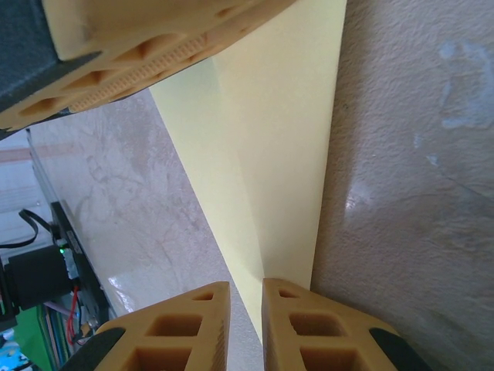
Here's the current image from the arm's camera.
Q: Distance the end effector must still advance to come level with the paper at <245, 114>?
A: 0.021 meters or so.
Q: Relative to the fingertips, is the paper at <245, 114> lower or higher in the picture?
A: The paper at <245, 114> is higher in the picture.
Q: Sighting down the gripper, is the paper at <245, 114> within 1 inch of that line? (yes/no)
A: No.
